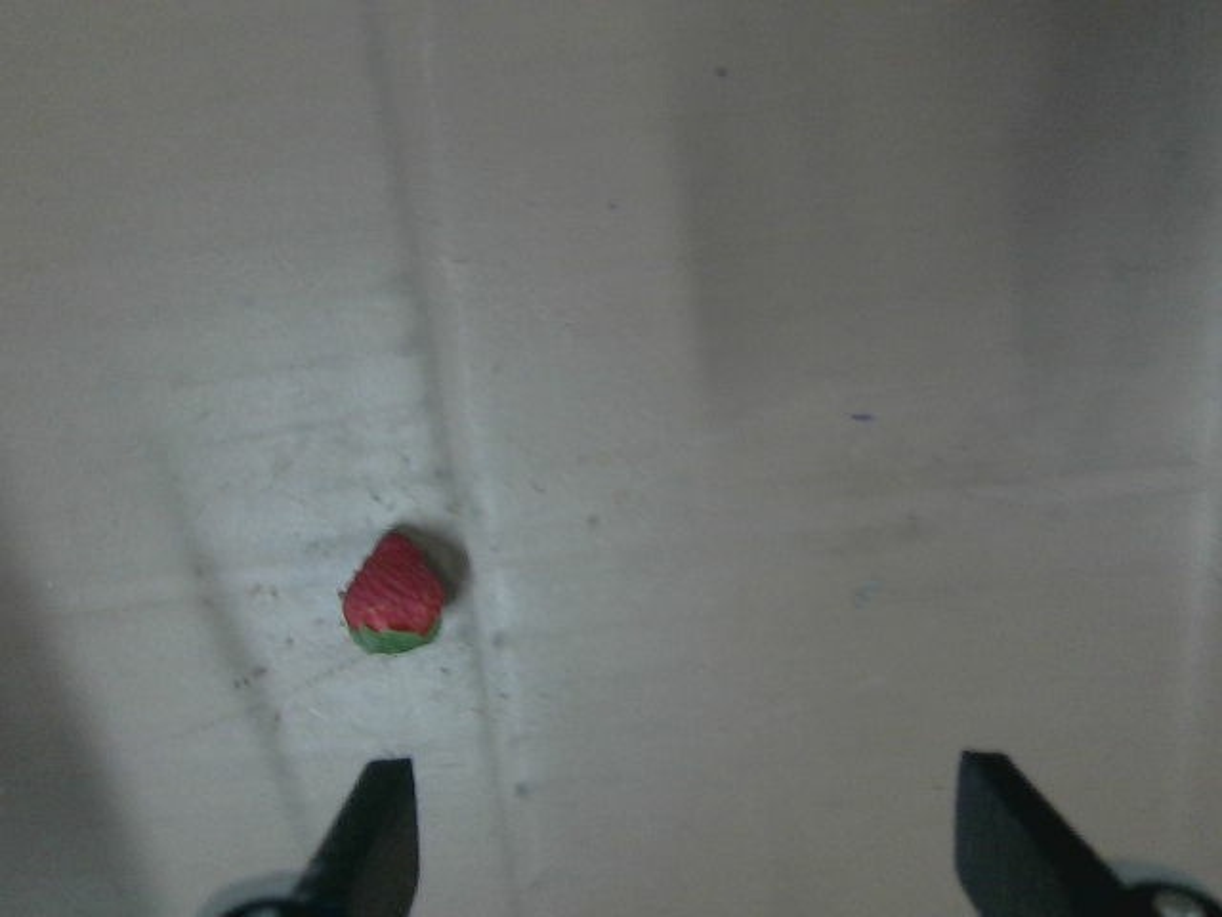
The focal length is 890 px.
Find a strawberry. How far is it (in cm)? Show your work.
Pixel: (396, 597)
Edges: (364, 649), (425, 561)
Apparent size = sqrt((425 - 364)^2 + (649 - 561)^2) = 107 px
Physical size ≈ 3.3 cm
Distance = focal length * physical size / apparent size = 890 * 3.3 / 107 = 27.4 cm
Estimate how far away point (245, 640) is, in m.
0.300
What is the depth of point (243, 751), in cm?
30.8
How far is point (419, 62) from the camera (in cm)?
25.4
